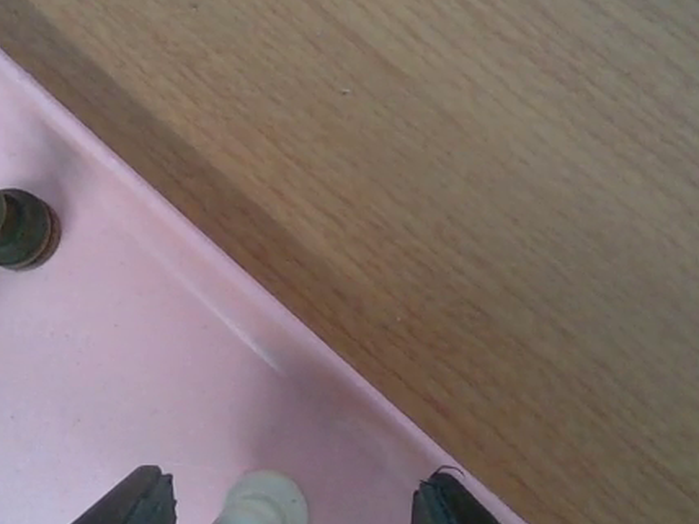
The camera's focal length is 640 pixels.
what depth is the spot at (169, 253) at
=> 0.123 m
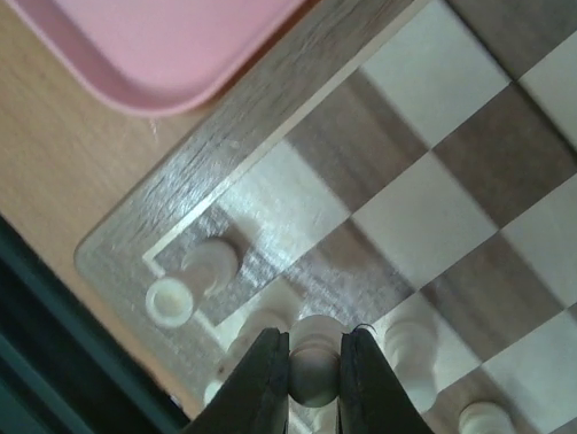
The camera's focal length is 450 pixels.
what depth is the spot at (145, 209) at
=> 0.148 m
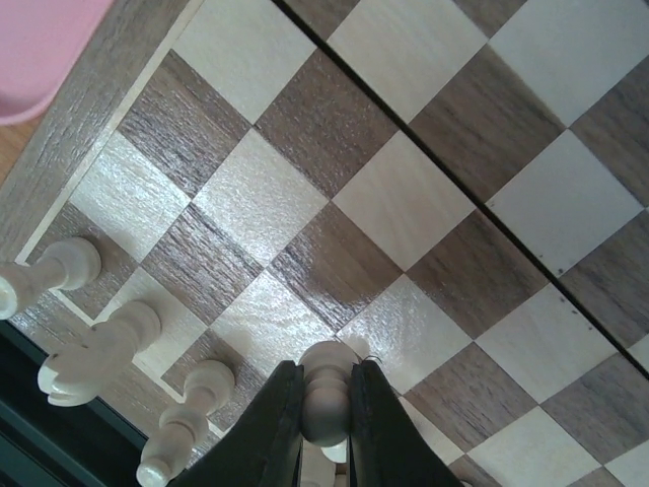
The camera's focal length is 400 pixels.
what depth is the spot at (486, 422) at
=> 0.129 m
